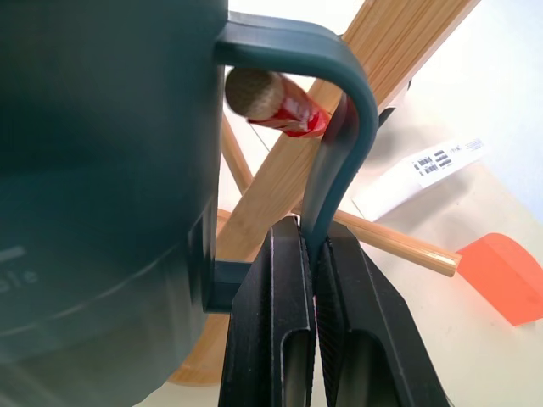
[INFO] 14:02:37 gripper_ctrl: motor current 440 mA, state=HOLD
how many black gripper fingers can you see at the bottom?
two
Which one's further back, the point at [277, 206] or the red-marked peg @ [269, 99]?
the point at [277, 206]
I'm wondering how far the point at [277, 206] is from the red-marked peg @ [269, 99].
0.082m
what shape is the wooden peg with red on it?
It's a round cylinder with a flat end.
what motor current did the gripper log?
440 mA
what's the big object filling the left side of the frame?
a dark teal mug
